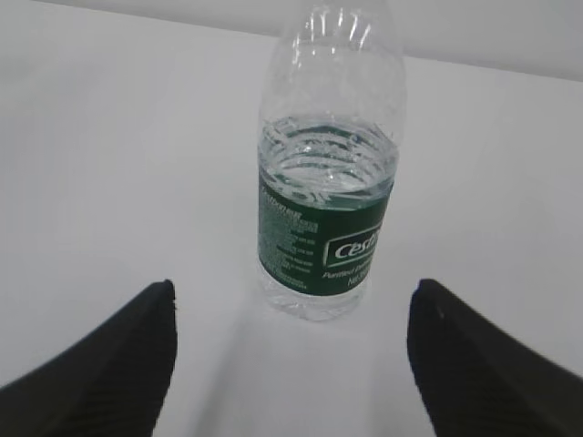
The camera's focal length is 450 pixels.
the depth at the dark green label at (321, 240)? 0.19 metres
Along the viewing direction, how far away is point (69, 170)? 0.31 metres
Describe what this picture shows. A clear plastic bottle with a green label stands on a plain white surface, with two dark, blurry gripper fingers reaching in from the bottom corners.
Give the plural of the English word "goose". The plural of "goose" is "geese".
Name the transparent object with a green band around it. It is a plastic water bottle.
